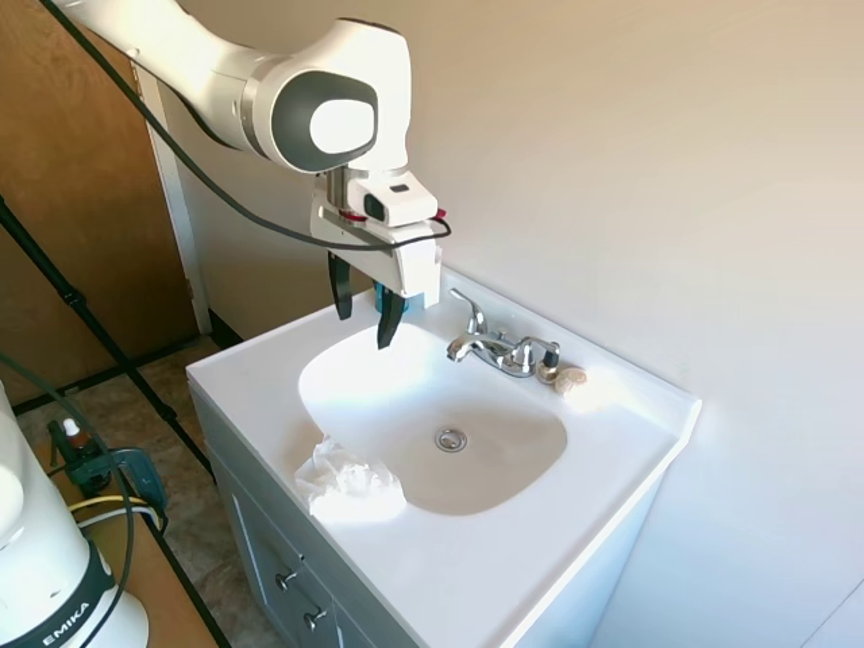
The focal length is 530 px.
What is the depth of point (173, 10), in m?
0.432
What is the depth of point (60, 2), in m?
0.313
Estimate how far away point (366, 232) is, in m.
0.581
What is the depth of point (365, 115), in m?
0.468
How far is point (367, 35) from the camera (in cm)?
47.2
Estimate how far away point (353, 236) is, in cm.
60.0
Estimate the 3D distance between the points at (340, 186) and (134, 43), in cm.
20.7
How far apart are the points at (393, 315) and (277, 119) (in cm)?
25.7
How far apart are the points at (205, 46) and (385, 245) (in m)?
0.241
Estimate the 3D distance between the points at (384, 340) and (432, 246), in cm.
14.3
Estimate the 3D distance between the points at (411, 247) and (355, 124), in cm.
13.0
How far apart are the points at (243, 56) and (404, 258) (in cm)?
23.4
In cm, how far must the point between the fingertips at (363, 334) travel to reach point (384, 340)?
5.3
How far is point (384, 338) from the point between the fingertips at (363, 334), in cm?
5.6
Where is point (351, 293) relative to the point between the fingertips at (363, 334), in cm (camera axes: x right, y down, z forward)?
-1.7, -5.3, 1.0
